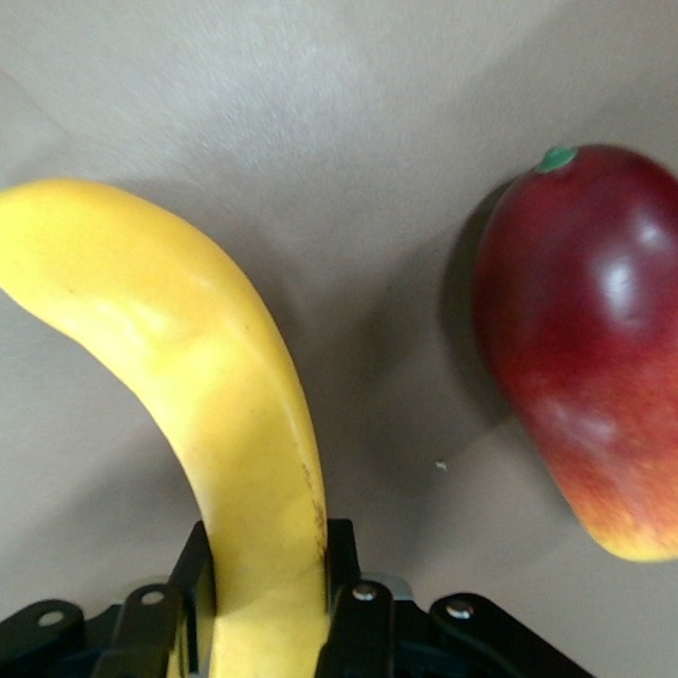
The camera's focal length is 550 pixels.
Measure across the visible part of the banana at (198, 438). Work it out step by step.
Real size: about 13.0 cm
Edges: (3, 191), (325, 599)
Size in pixels = sqrt((325 - 3)^2 + (599 - 191)^2) = 520 px
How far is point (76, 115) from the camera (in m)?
0.15
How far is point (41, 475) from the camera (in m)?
0.18
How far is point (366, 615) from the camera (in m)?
0.11
